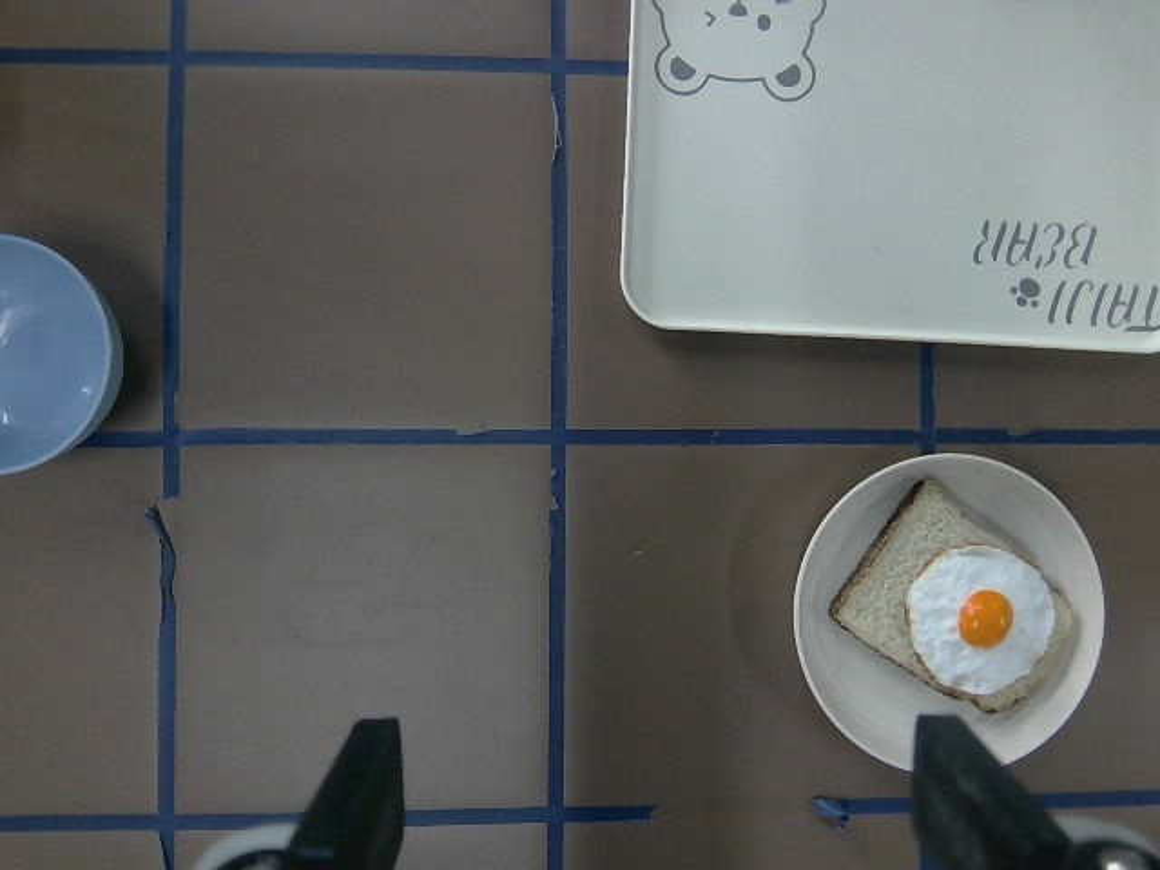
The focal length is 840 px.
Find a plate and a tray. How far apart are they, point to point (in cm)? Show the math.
Plate: pixel (867, 696), depth ≈ 53.1 cm
Tray: pixel (925, 171), depth ≈ 54.9 cm
Gap across the image ≈ 34.1 cm
Depth gap = 54.9 − 53.1 = 1.8 cm
Total distance = √(gap across the image² + depth gap²) = √(34.1² + 1.8²) = 34.1 cm
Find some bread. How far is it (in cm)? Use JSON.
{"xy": [928, 524], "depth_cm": 52.4}
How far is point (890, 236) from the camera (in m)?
0.546
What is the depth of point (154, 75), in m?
0.525
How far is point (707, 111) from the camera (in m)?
0.542
